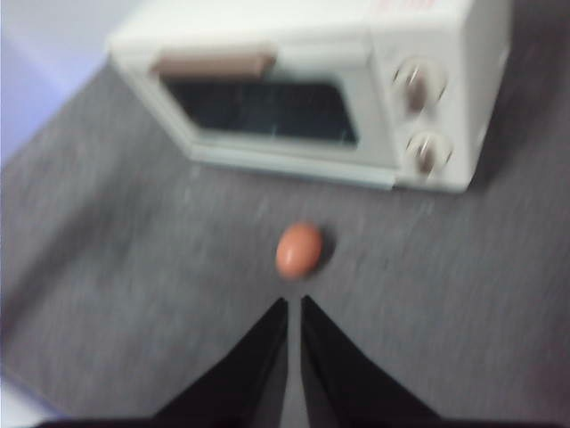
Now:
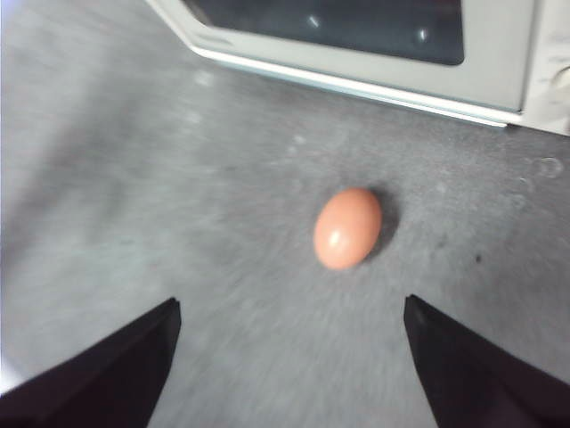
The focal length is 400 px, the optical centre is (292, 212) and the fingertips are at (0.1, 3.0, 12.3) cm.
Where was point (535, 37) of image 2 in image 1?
[389, 123]
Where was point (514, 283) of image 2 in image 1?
[408, 276]
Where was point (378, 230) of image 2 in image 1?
[319, 252]
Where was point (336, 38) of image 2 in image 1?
[288, 137]
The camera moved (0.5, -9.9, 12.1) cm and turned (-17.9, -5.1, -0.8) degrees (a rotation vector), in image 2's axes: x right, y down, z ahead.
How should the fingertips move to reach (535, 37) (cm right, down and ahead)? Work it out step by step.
In image 1: (389, 123)
Lens distortion: small
Corrected for the turn = (389, 123) rotated by (17.9, 5.1, 0.8) degrees = (446, -26)
Disparity in x = 446 − 535 = -89 px
Pixels from centre = 446 − 292 = 154 px
Depth = (focal length × move right − pixels from centre × move ahead) ÷ disparity = (400 × 0.5 − 154 × 12.1) ÷ (-89) = (200 − 1863.4) ÷ (-89) = -1663.4 ÷ (-89) = 18.7 cm
Right of the camera = (x − centre x) × depth ÷ focal length = (535 − 292) × 18.7 ÷ 400 = 11.4 cm
Down from the camera = (y − centre y) × depth ÷ focal length = (37 − 212) × 18.7 ÷ 400 = -8.2 cm
From the fingertips = (right, down, depth) − fingertips = (11.4, -8.2, 18.7) − (0.1, 3.0, 12.3) = (11.3, -11.2, 6.4) cm
Between the fingers? no
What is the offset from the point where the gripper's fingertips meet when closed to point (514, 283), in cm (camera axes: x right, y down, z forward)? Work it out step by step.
In image 1: (408, 276)
Lens distortion: small
Corrected for the turn = (408, 276) rotated by (17.9, 5.1, 0.8) degrees = (448, 152)
Disparity in y = 152 − 283 = -131 px
Pixels from centre = 152 − 212 = -60 px
Depth = (focal length × move down − pixels from centre × move ahead) ÷ disparity = (400 × (-9.9) − (-60) × 12.1) ÷ (-131) = (-3960 − (-726)) ÷ (-131) = -3234 ÷ (-131) = 24.7 cm
Right of the camera = (x − centre x) × depth ÷ focal length = (514 − 292) × 24.7 ÷ 400 = 13.7 cm
Down from the camera = (y − centre y) × depth ÷ focal length = (283 − 212) × 24.7 ÷ 400 = 4.4 cm
From the fingertips = (right, down, depth) − fingertips = (13.7, 4.4, 24.7) − (0.1, 3.0, 12.3) = (13.6, 1.4, 12.4) cm
Between the fingers? no
